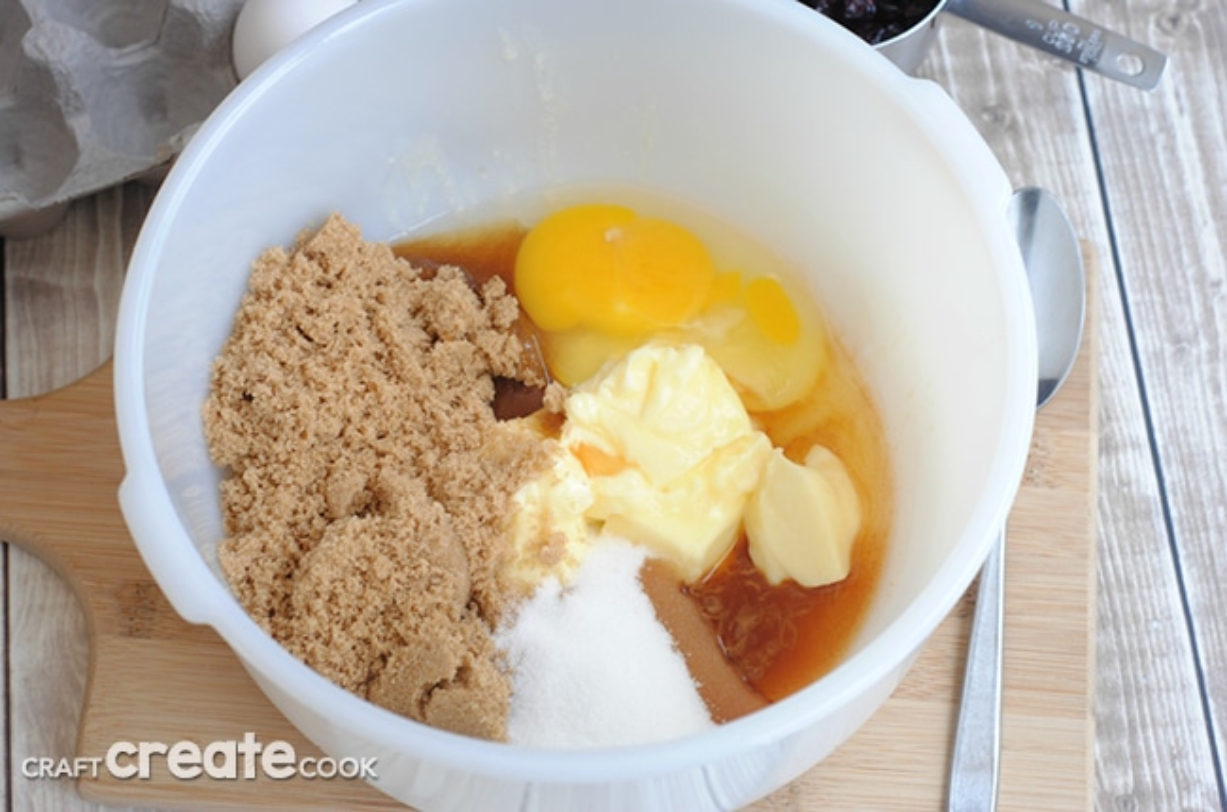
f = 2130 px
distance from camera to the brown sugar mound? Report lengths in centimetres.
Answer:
47.7
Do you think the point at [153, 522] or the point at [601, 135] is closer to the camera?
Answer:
point at [153, 522]
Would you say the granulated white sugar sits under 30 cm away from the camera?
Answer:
No.
